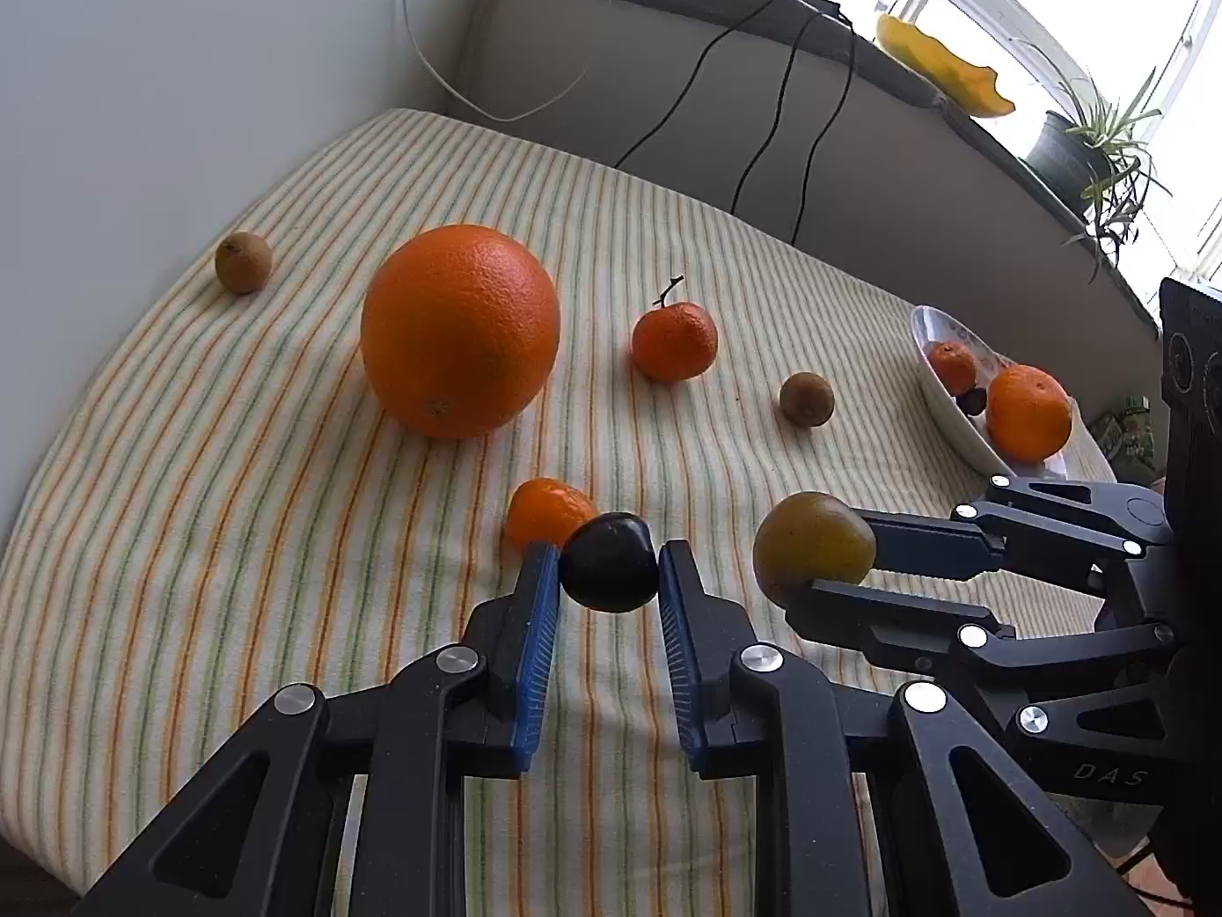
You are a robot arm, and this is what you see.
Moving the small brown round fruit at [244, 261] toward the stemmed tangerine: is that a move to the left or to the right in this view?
Right.
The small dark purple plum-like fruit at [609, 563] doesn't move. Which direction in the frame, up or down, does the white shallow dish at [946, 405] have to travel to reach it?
Down.
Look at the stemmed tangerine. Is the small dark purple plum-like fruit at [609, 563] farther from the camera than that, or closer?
Closer.
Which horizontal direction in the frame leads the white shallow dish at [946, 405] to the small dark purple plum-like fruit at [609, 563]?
Left.
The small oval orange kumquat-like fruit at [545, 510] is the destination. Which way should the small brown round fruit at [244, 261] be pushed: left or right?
Right.
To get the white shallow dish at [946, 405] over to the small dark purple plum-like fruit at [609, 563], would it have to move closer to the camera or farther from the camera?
Closer.
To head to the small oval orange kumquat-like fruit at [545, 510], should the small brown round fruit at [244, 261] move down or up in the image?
Down.
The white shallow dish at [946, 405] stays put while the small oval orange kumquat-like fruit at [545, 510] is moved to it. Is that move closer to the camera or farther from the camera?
Farther.
